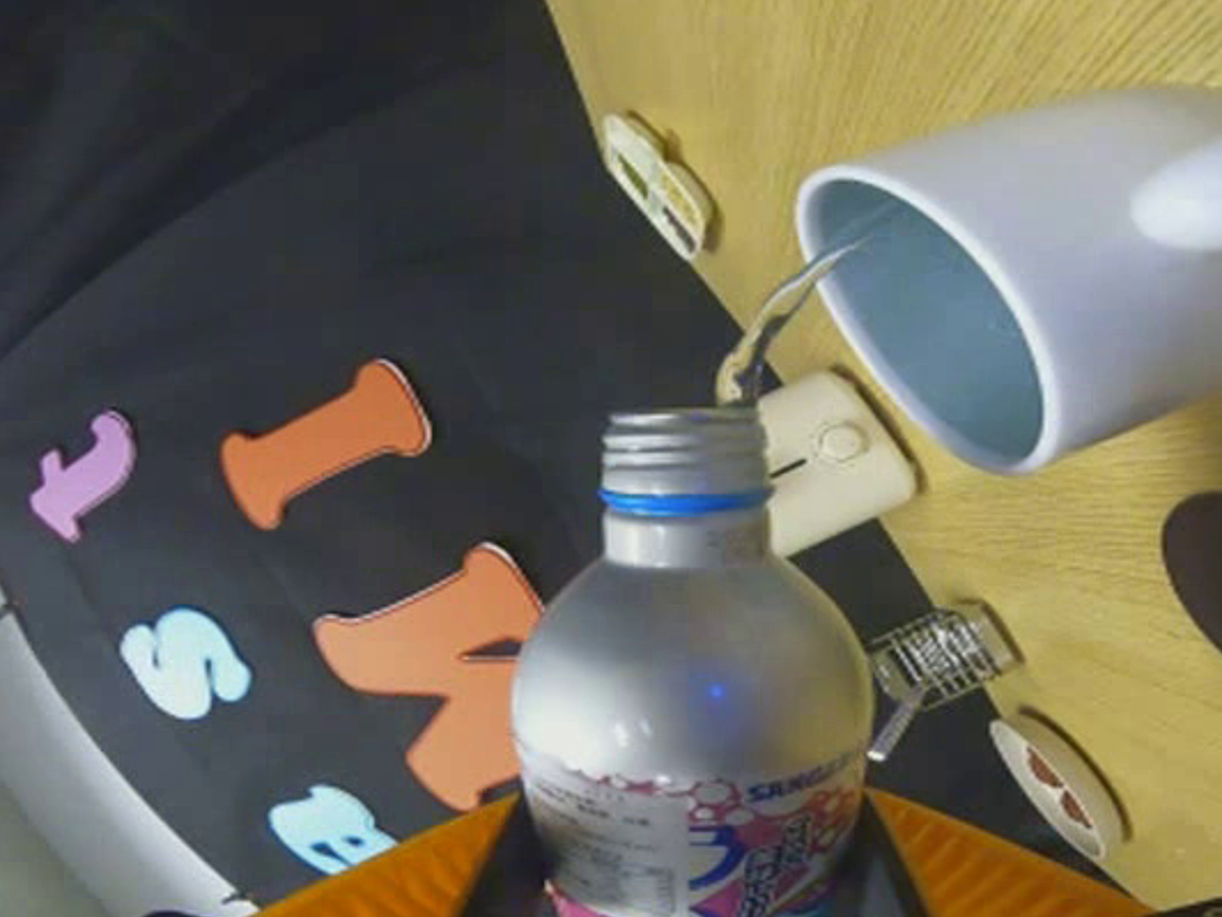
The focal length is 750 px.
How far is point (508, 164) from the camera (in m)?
0.74
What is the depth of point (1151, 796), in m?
0.38
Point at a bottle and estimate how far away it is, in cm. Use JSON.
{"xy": [687, 688], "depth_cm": 10.4}
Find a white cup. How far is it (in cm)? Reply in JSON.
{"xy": [1126, 244], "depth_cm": 8.1}
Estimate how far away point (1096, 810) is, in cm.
45.0
